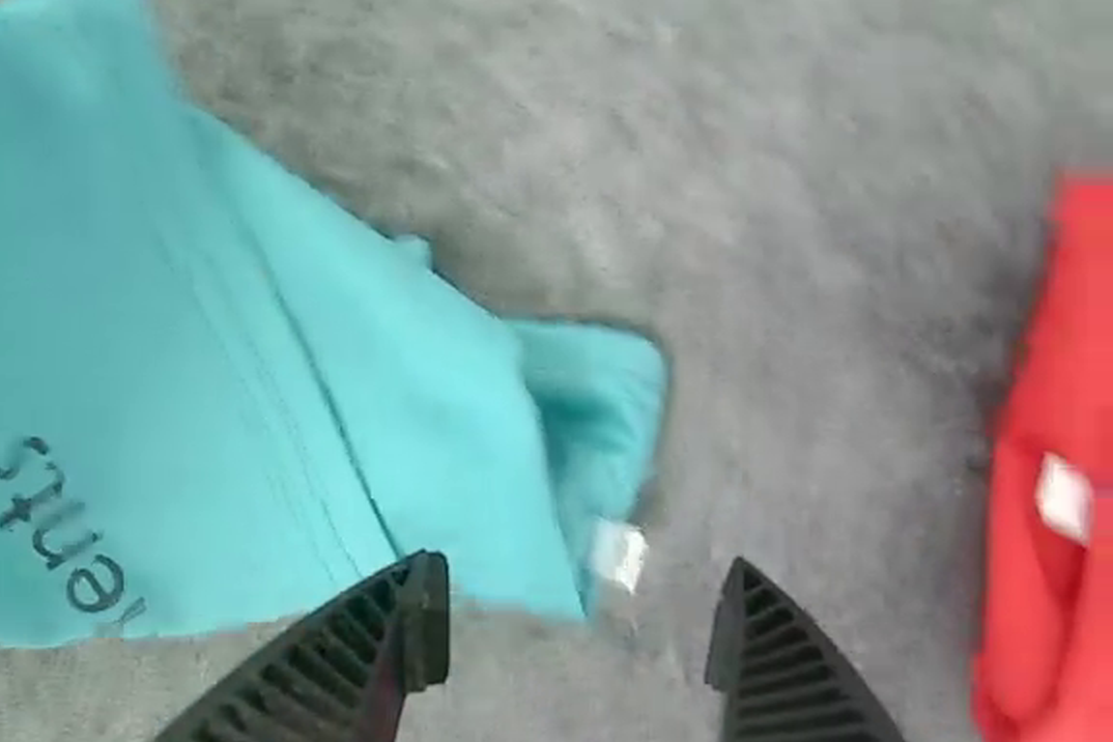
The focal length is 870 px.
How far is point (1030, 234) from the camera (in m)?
0.25
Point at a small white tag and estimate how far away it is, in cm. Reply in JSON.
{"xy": [1063, 489], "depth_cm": 23.2}
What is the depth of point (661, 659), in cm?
25.9
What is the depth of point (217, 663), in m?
0.25
